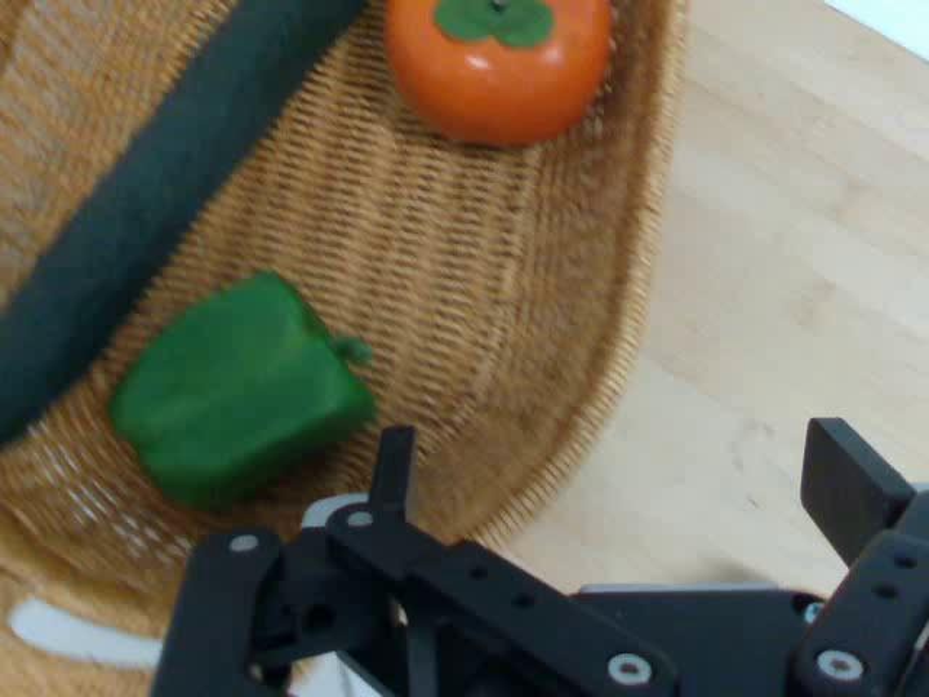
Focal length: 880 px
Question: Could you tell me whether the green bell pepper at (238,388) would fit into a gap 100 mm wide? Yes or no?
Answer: Yes

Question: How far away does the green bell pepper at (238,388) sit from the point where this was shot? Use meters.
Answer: 0.287

